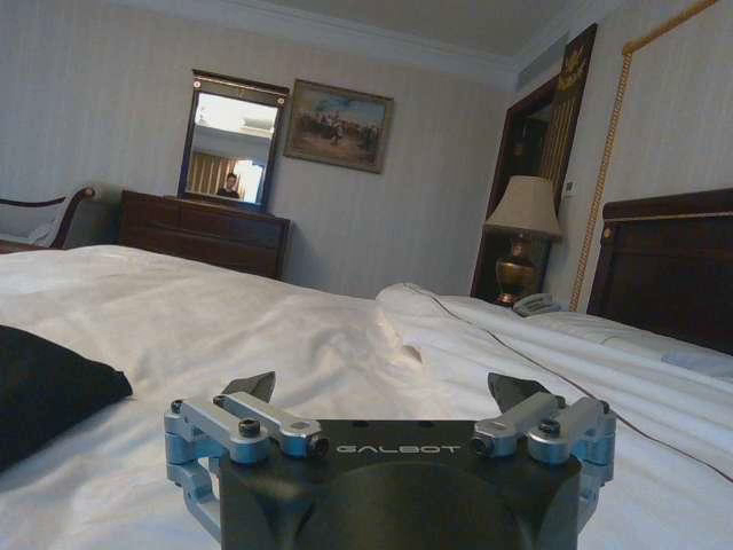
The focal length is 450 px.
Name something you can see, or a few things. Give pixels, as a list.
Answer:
- T-shirt [46,384]

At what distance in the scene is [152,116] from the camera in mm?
3496

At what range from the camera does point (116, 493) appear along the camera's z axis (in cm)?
33.3

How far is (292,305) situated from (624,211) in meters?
1.547

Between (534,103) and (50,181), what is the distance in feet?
12.224

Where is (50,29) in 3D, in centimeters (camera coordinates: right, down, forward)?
(-235.0, -188.5, 338.0)

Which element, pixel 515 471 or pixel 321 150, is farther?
pixel 321 150

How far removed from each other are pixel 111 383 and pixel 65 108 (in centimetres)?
385.5

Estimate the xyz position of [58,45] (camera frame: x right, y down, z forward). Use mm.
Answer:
(-2302, -1773, 3395)

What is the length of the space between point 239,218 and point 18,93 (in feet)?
6.708

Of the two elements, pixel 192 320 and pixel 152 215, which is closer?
pixel 192 320

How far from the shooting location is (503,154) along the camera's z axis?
11.898 ft

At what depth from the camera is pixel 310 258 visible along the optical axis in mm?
3694

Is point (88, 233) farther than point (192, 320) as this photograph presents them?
Yes

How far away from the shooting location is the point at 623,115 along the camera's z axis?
2.126 meters

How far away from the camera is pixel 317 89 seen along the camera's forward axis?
3572mm

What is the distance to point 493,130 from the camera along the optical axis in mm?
3735

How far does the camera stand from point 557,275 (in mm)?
2483
